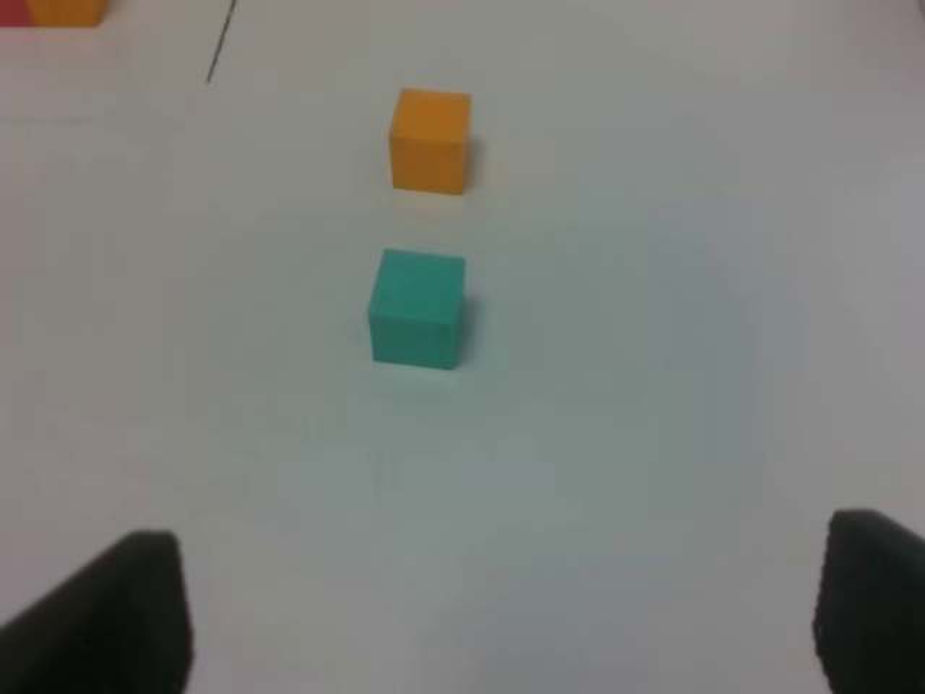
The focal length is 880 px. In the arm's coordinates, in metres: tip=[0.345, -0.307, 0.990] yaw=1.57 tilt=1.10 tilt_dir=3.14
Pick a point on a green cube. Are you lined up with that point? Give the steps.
Green cube: pixel (416, 307)
Where the gripper would land if lowered straight down: below the picture
Gap right in the picture ≈ -0.014 m
Gap up in the picture ≈ 0.221 m
Picture right, in the arm's axes = (cos(yaw), sin(yaw)) = (cos(1.57), sin(1.57)) = (0.001, 1.000)
Picture up, in the arm's axes = (-sin(yaw), cos(yaw)) = (-1.000, 0.001)
Move = gap right × picture right + gap up × picture up = -0.014 × (0.001, 1.000) + 0.221 × (-1.000, 0.001) = (-0.221, -0.014) m
Target = tip + move = (0.345, -0.307) + (-0.221, -0.014) = (0.124, -0.321) m
Distance to move = √((-0.221)² + (-0.014)²) = 0.221 m
Lined up (within 0.02 m)? 0.221 ≥ 0.02, so no
